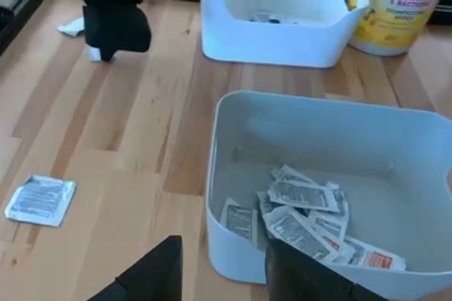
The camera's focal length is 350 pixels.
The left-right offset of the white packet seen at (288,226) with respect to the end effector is 0.064 m to the right.
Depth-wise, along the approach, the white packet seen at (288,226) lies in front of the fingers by 0.168 m.
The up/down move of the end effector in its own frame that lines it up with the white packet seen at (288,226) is 0.066 m down.
